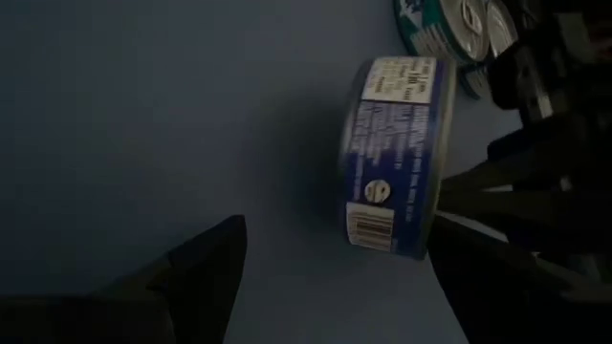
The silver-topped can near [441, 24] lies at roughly 8 inches from the camera.
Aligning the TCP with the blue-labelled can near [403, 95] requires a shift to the right.
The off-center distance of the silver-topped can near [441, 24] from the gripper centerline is 3 inches right.
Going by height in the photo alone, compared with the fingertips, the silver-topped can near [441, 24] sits higher.
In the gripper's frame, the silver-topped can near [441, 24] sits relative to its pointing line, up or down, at 3 inches up.
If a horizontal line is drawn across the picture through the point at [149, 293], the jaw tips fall above it.
